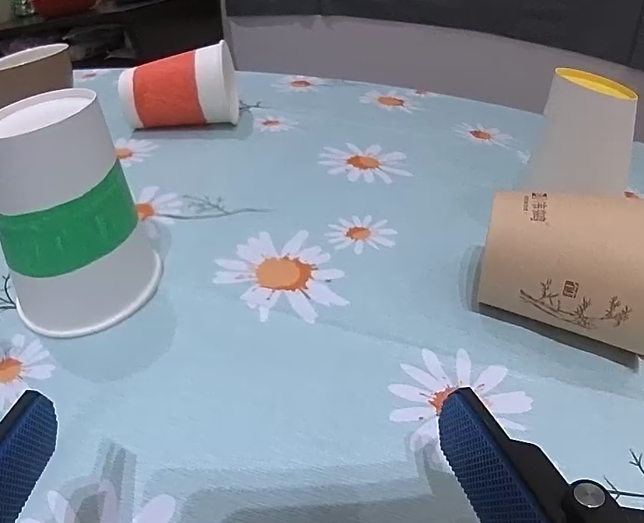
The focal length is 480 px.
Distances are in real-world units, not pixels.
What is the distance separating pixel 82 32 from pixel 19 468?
1.077 metres

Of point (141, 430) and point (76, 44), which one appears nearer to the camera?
point (141, 430)

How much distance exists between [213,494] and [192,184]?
0.211m

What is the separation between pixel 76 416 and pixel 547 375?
0.186m

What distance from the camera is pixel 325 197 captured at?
0.289 metres

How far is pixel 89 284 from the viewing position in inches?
7.01

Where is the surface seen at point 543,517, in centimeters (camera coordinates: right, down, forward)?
(4.1, 4.4, 6.9)

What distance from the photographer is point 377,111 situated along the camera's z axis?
428mm

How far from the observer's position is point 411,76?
38.34 inches

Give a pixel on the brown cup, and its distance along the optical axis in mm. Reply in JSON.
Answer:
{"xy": [586, 265], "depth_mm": 167}

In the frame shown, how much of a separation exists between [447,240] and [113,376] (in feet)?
0.594

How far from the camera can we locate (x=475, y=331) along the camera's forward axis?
0.200 meters

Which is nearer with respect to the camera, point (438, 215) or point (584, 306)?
point (584, 306)

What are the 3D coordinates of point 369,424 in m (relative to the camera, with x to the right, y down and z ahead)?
(0.018, 0.057, 0.161)

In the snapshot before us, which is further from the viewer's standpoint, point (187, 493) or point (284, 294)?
point (284, 294)

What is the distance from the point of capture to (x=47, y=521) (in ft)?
0.384

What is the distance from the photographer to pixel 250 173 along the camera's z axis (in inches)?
12.32

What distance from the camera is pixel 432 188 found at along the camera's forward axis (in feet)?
0.997
